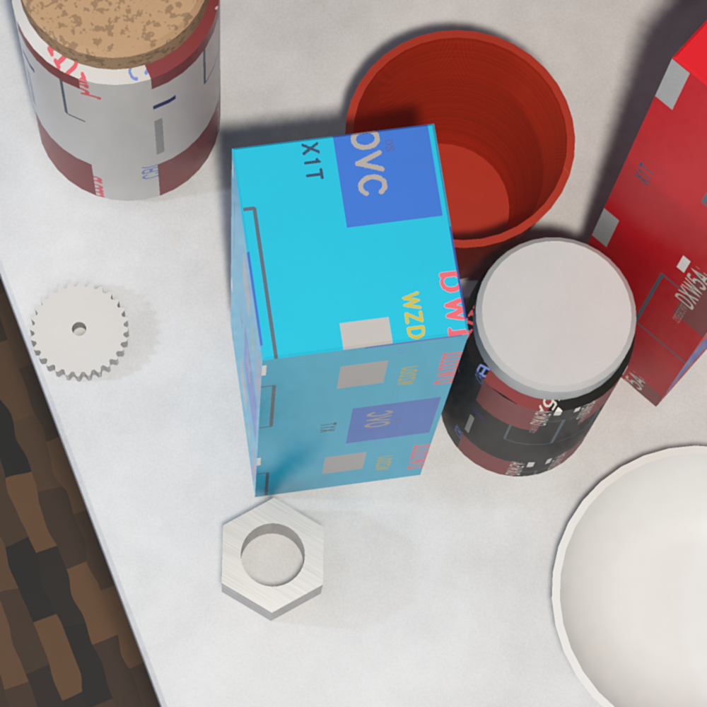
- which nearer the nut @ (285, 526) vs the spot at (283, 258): spot at (283, 258)
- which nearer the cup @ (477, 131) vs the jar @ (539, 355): jar
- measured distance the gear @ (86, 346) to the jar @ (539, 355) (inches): 8
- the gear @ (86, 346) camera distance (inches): 39
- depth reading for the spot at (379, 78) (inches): 38
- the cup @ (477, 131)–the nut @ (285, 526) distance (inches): 7
